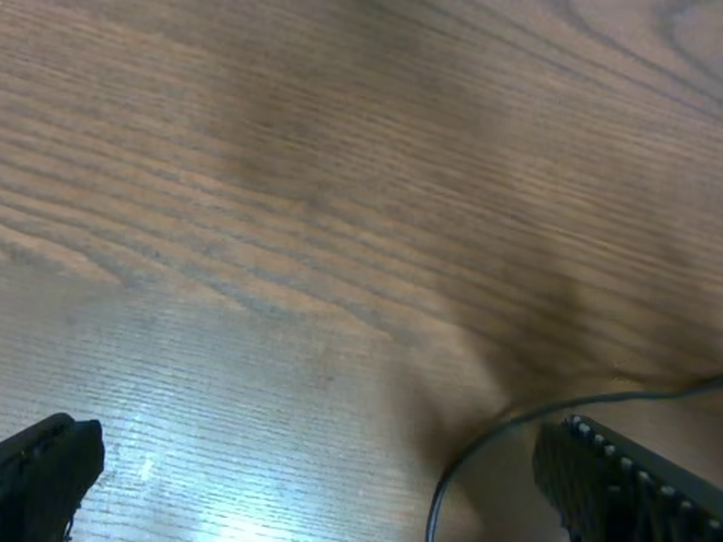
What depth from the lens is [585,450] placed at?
0.083m

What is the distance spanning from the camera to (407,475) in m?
0.301

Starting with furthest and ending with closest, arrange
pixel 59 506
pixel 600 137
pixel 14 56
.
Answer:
pixel 600 137 → pixel 14 56 → pixel 59 506

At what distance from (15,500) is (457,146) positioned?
28.6cm

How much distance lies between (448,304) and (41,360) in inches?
9.29

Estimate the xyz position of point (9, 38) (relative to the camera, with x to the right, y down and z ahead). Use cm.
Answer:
(-19.2, -12.7, 24.9)

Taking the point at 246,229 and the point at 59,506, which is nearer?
the point at 59,506

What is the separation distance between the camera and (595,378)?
1.078 feet

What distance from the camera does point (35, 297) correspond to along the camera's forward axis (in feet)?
0.830

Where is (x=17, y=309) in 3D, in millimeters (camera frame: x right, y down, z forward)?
(-188, 21, 251)

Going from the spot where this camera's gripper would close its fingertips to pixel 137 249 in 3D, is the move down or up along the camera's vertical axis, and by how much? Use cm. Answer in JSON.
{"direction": "up", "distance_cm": 4.6}

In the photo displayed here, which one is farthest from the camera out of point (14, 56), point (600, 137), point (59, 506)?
point (600, 137)

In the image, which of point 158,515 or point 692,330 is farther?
point 692,330

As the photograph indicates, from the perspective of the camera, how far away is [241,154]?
0.911 feet

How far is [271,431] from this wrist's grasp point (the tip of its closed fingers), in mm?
202

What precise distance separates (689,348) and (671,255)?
0.211 ft

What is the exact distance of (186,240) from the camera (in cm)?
27.1

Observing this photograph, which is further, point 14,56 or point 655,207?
point 655,207

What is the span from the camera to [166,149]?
0.880ft

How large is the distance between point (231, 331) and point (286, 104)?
0.447ft

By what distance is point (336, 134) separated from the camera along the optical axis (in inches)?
11.42

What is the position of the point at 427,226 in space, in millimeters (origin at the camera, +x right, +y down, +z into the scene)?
(39, -27, 303)

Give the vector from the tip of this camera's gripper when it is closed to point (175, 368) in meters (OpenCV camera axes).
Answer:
(-0.097, 0.021, 0.175)

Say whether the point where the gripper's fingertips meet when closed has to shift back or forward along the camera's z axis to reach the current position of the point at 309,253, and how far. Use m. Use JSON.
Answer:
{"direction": "forward", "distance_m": 0.192}

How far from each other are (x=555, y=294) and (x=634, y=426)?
0.346ft

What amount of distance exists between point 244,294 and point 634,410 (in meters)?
0.265

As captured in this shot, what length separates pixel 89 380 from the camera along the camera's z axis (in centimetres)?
26.0
